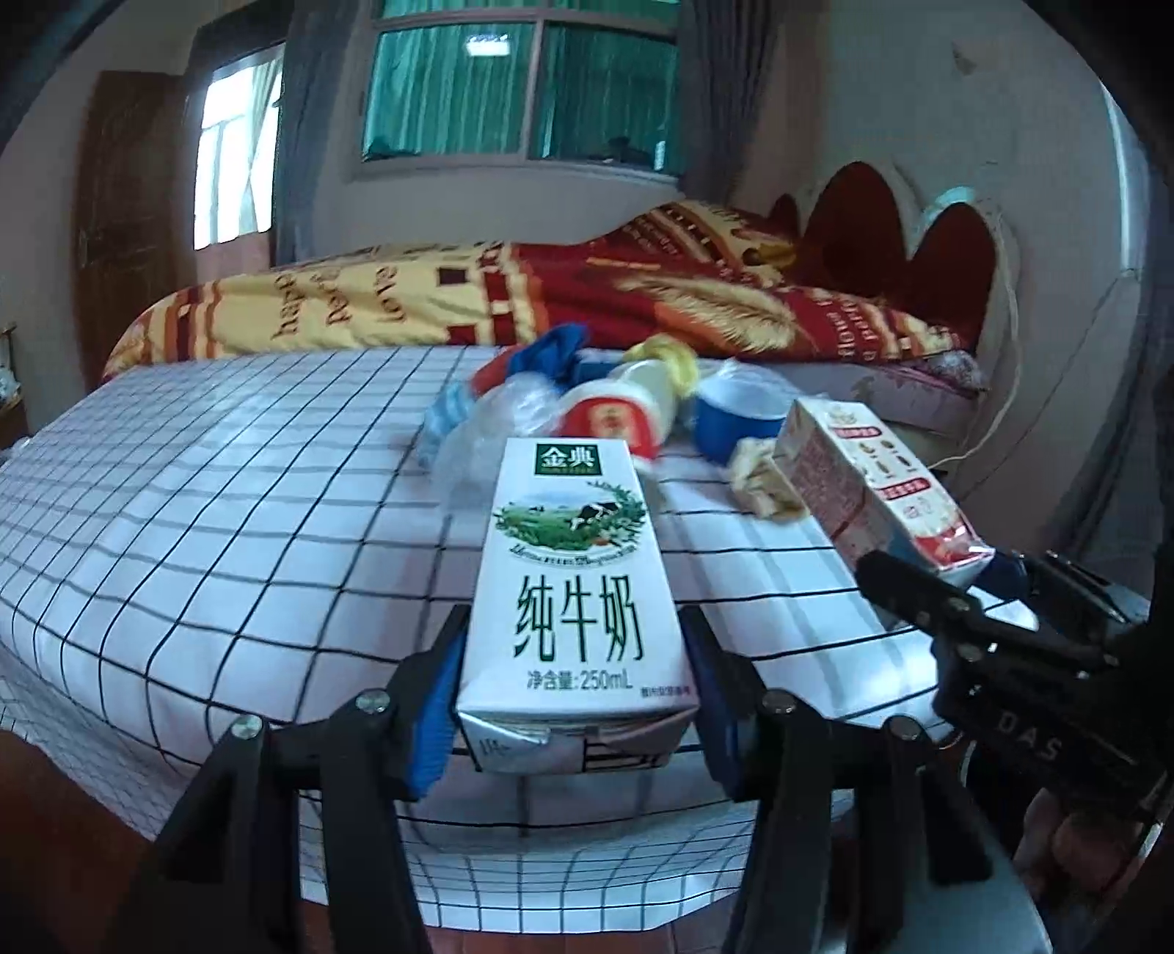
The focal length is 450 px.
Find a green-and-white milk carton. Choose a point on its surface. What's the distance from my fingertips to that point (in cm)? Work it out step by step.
Where the fingertips would meet: pixel (572, 617), depth ≈ 13.1 cm
Green-and-white milk carton: pixel (577, 580), depth ≈ 11.8 cm
Ahead = object depth - fingertip depth = 11.8 - 13.1 = -1.3 cm
Right of the fingertips ≈ 0.1 cm
Down from the fingertips ≈ -1.3 cm
Total distance = sqrt(ahead^2 + right^2 + down^2) = sqrt((-1.3)^2 + 0.1^2 + (-1.3)^2) = 1.8 cm
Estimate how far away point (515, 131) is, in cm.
154.6
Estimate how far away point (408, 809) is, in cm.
13.7
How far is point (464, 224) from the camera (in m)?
1.701
